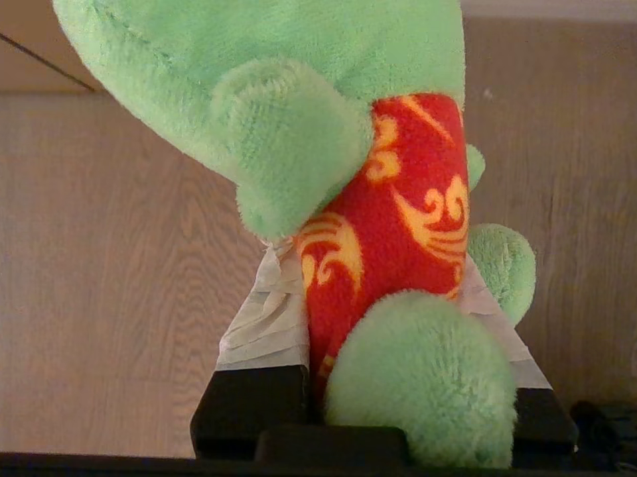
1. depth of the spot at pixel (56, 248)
67.7 cm
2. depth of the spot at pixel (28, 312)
68.2 cm
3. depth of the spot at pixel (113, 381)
67.5 cm
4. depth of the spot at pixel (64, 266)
67.7 cm
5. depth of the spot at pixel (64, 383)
68.0 cm
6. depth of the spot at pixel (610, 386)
63.1 cm
